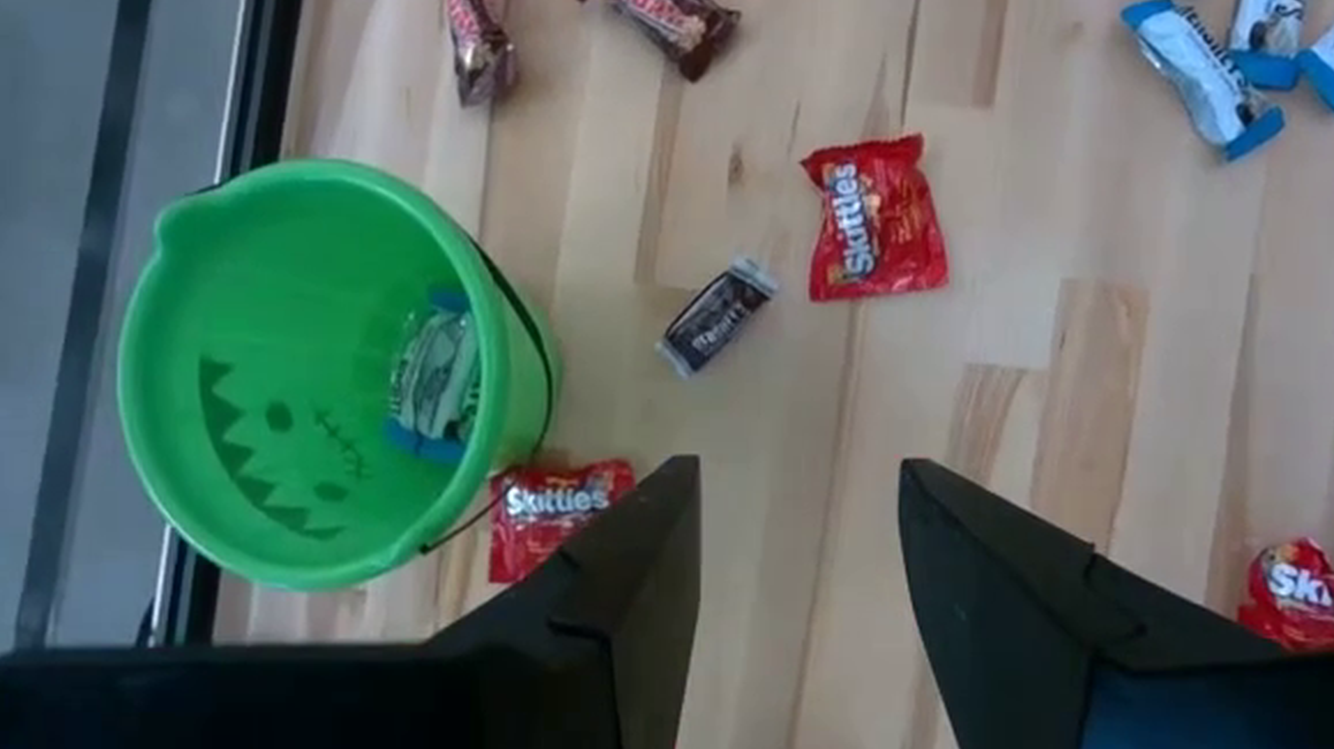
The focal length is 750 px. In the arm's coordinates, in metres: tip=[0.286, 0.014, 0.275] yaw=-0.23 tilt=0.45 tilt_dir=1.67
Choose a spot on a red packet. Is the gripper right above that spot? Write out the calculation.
Red packet: pixel (878, 247)
Where the gripper would land: (840, 434)
Error right in the image ≈ 0.021 m
Error up in the image ≈ 0.094 m
Image right, in the arm's axes = (cos(yaw), sin(yaw)) = (cos(-0.23), sin(-0.23)) = (0.974, -0.228)
Image up, in the arm's axes = (-sin(yaw), cos(yaw)) = (0.228, 0.974)
Move = error right × image right + error up × image up = 0.021 × (0.974, -0.228) + 0.094 × (0.228, 0.974) = (0.042, 0.087) m
Target = tip + move = (0.286, 0.014) + (0.042, 0.087) = (0.328, 0.101) m
Length of the move = √(0.042² + 0.087²) = 0.097 m
Lined up (within 0.02 m)? 0.097 ≥ 0.02, so no
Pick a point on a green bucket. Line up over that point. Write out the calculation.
Green bucket: pixel (309, 252)
Where the gripper would land: (840, 434)
Error right in the image ≈ -0.239 m
Error up in the image ≈ 0.086 m
Image right, in the arm's axes = (cos(yaw), sin(yaw)) = (cos(-0.23), sin(-0.23)) = (0.974, -0.228)
Image up, in the arm's axes = (-sin(yaw), cos(yaw)) = (0.228, 0.974)
Move = error right × image right + error up × image up = -0.239 × (0.974, -0.228) + 0.086 × (0.228, 0.974) = (-0.213, 0.138) m
Target = tip + move = (0.286, 0.014) + (-0.213, 0.138) = (0.073, 0.152) m
Length of the move = √((-0.213)² + 0.138²) = 0.254 m
Lined up before the move (within 0.02 m)? 0.254 ≥ 0.02, so no
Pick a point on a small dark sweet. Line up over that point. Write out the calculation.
Small dark sweet: pixel (690, 26)
Where the gripper would land: (840, 434)
Error right in the image ≈ -0.073 m
Error up in the image ≈ 0.211 m
Image right, in the arm's axes = (cos(yaw), sin(yaw)) = (cos(-0.23), sin(-0.23)) = (0.974, -0.228)
Image up, in the arm's axes = (-sin(yaw), cos(yaw)) = (0.228, 0.974)
Move = error right × image right + error up × image up = -0.073 × (0.974, -0.228) + 0.211 × (0.228, 0.974) = (-0.023, 0.222) m
Target = tip + move = (0.286, 0.014) + (-0.023, 0.222) = (0.263, 0.236) m
Length of the move = √((-0.023)² + 0.222²) = 0.223 m
Lined up before the move (within 0.02 m)? 0.223 ≥ 0.02, so no
